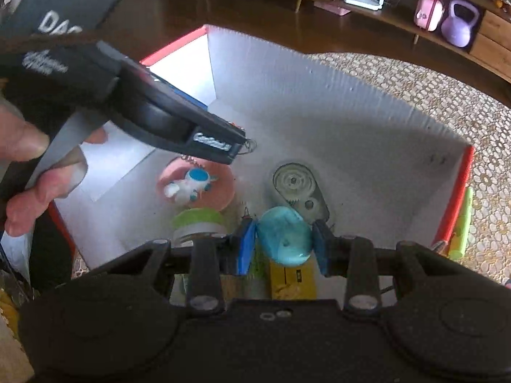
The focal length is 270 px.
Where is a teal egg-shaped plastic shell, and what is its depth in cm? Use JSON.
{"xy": [285, 235], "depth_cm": 12.6}
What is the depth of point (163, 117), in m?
0.097
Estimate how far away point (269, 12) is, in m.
1.634
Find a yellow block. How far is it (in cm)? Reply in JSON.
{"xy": [292, 279], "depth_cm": 17.9}
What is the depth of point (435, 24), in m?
1.187
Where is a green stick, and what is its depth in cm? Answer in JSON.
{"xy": [461, 226], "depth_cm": 22.2}
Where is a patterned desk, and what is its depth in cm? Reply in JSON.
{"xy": [509, 168], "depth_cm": 28.7}
